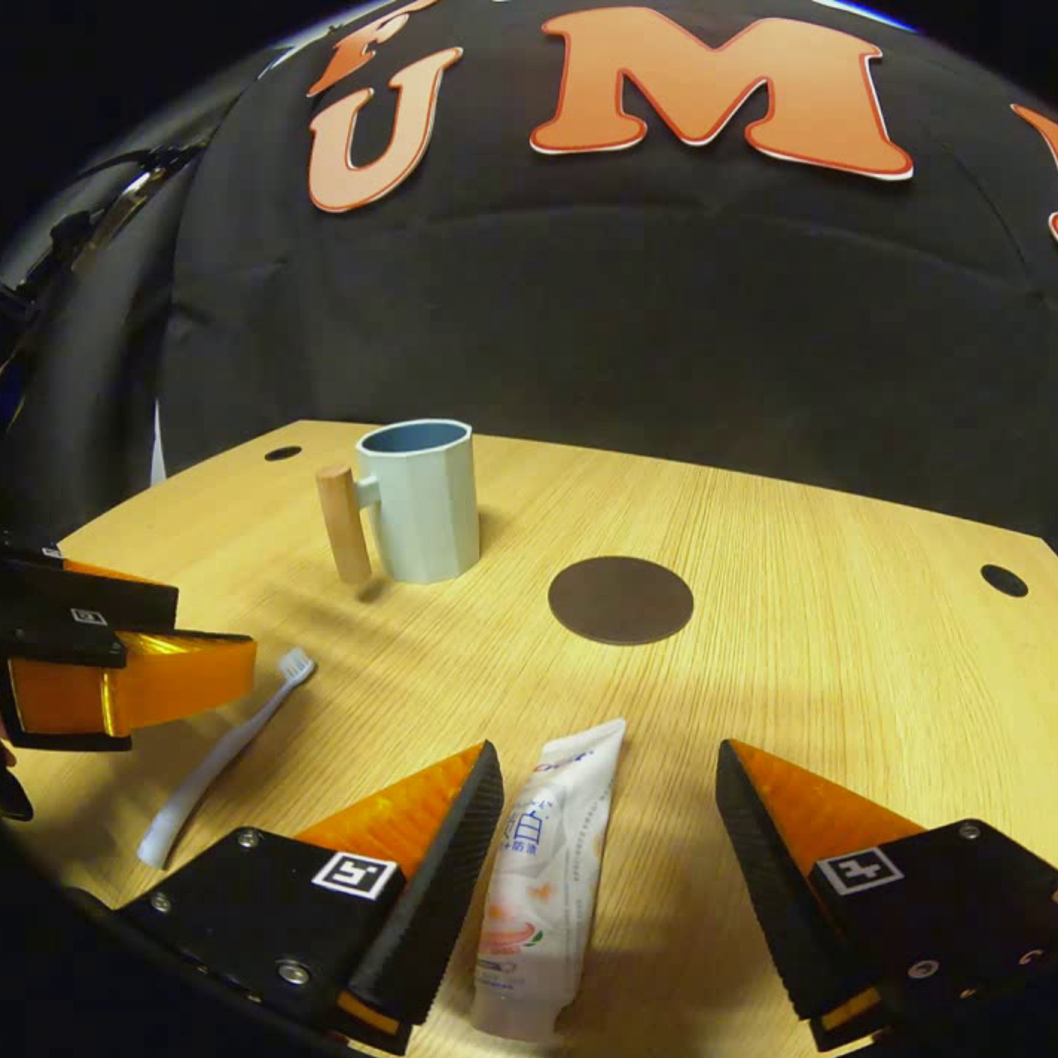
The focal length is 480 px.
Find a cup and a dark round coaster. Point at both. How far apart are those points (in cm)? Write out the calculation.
Cup: pixel (414, 456), depth ≈ 24.7 cm
Dark round coaster: pixel (619, 597), depth ≈ 29.3 cm
Offset in the image plane ≈ 14.8 cm
Depth offset = 29.3 - 24.7 = 4.6 cm
Straight-line distance = √(offset in the image plane² + depth offset²) = √(14.8² + 4.6²) = 15.5 cm
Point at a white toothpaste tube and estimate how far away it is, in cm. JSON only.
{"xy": [546, 853], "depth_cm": 13.0}
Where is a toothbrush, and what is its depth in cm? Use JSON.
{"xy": [295, 664], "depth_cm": 22.0}
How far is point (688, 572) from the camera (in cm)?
32.0
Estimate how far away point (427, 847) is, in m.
0.082
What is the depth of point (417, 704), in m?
0.213
